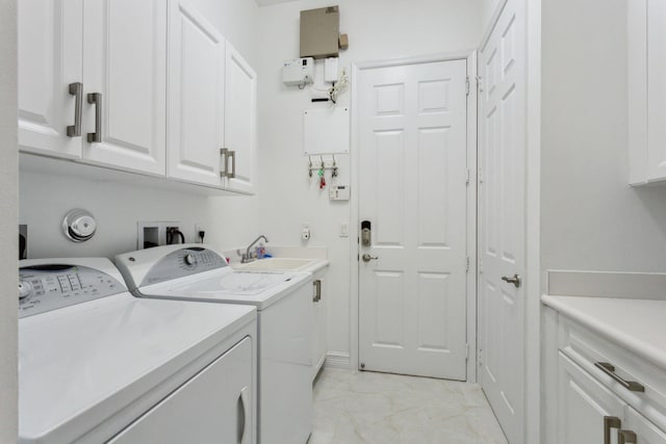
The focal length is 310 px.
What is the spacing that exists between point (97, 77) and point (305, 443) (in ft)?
5.97

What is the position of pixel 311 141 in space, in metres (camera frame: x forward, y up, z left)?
(2.58, 0.68, 0.18)

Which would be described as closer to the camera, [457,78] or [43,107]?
[43,107]

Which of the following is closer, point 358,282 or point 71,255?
point 71,255

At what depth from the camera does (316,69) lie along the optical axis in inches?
102

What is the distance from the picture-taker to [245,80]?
6.00 feet

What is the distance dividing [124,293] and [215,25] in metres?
1.89

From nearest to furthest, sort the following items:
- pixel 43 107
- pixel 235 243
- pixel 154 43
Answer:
pixel 43 107
pixel 154 43
pixel 235 243

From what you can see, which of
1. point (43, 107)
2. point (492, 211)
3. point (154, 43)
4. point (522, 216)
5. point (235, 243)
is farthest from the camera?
point (235, 243)

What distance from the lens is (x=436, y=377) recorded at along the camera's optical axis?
2354 mm

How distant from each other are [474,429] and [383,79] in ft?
8.19

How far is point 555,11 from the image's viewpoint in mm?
1250

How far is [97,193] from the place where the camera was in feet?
4.07

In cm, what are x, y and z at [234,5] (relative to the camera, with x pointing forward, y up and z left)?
(233, 165, 75)

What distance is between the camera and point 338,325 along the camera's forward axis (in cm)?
253

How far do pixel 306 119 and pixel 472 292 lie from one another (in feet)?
6.32

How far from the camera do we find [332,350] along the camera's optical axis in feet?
8.30

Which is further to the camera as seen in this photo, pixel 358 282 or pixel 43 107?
pixel 358 282

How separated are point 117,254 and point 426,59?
7.97 ft

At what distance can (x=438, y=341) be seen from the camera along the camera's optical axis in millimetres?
2359

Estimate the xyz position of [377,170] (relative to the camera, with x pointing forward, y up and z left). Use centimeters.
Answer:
(249, 42, -36)

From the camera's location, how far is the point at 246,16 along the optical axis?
2494 mm

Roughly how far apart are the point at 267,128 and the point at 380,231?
133 cm
